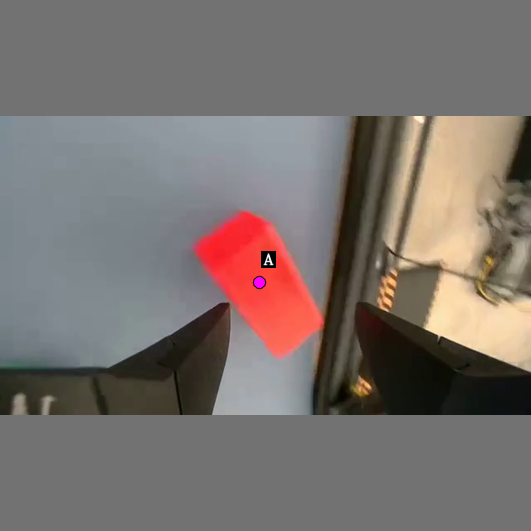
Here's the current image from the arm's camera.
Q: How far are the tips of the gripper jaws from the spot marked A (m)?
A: My estimate: 0.020 meters.
